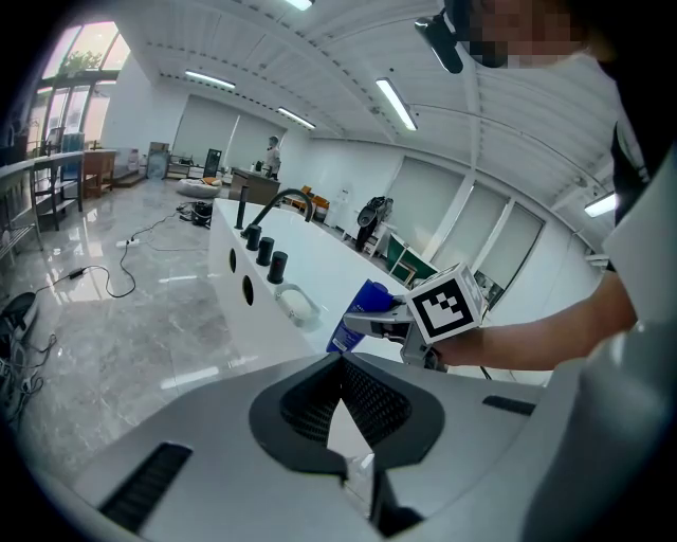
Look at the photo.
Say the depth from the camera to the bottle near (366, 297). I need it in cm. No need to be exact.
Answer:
26 centimetres
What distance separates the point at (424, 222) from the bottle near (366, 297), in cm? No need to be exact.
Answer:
369 centimetres
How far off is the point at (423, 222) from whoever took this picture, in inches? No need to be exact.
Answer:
127 inches
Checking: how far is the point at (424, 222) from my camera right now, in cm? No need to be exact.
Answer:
322 centimetres
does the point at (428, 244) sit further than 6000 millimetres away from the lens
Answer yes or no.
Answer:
no
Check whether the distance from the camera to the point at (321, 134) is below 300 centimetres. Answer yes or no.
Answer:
no
